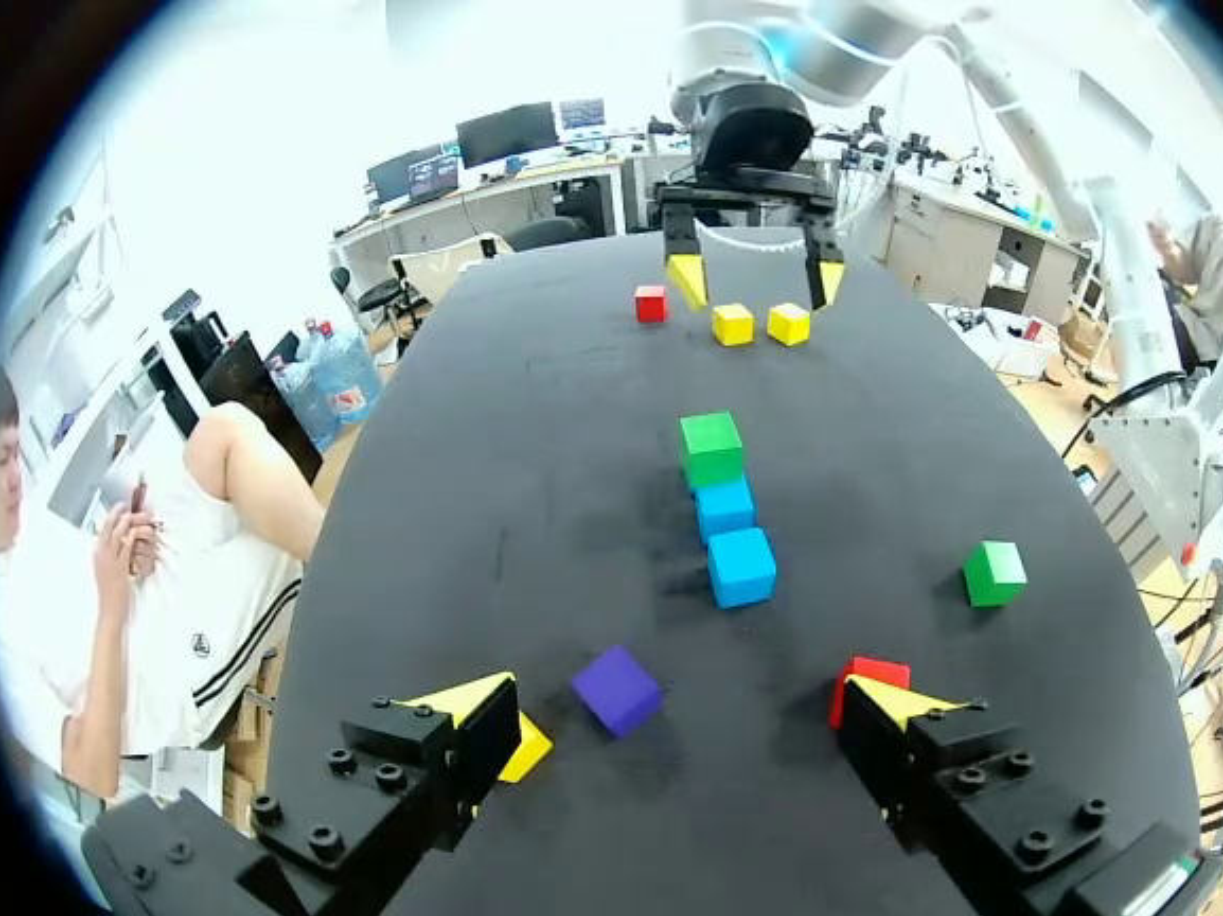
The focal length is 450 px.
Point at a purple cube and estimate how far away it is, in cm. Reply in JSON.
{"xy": [622, 694], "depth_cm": 19.0}
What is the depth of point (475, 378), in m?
0.401
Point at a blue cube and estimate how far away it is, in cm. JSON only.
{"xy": [738, 556], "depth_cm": 23.2}
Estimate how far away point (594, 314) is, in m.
0.466
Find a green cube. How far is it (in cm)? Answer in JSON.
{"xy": [993, 571], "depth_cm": 21.7}
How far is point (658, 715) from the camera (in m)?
0.211
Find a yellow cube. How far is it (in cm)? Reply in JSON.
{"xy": [734, 327], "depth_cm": 39.6}
